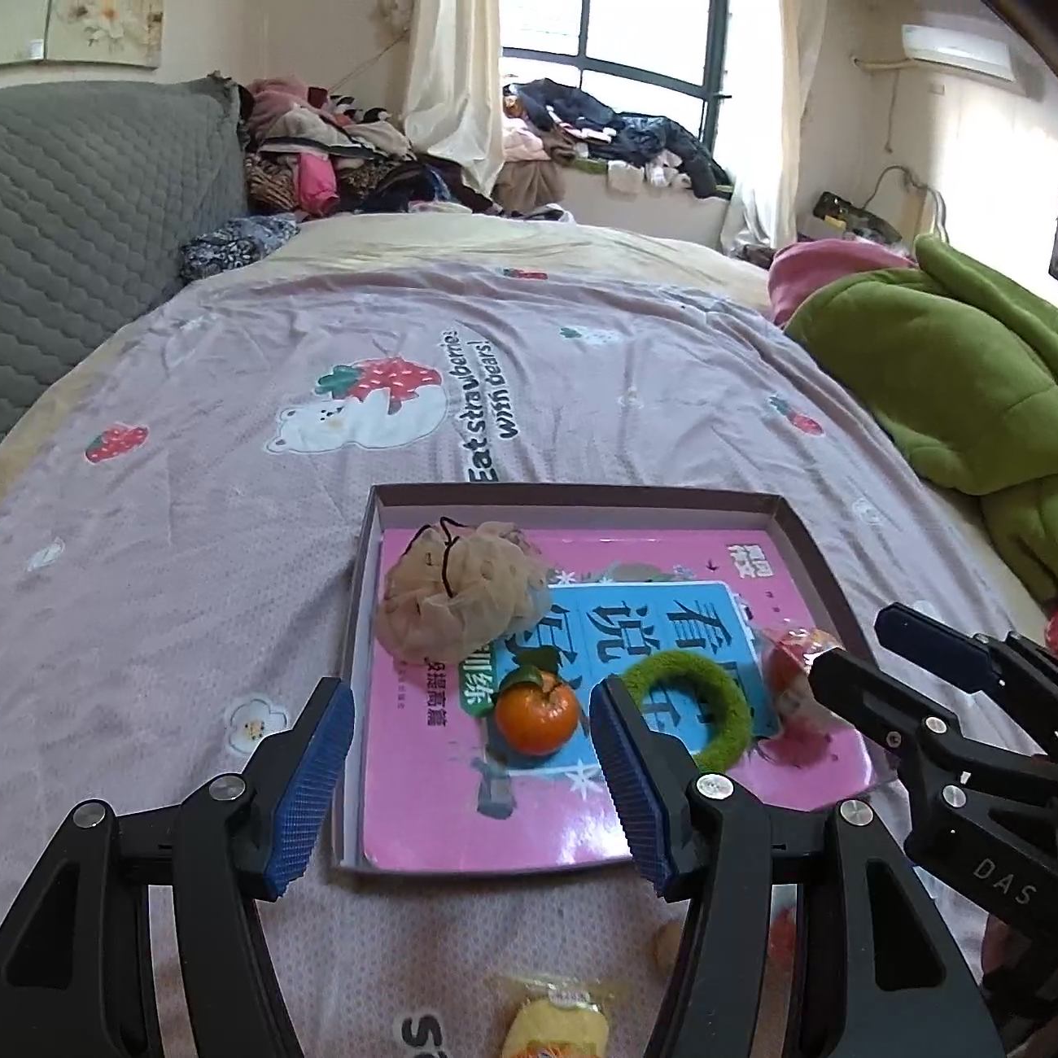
Is the small orange at (535, 718)'s width under 8.1 cm? (yes/no)
Answer: Yes
What distance separates the small orange at (535, 718) from the camera?
Answer: About 21.4 cm
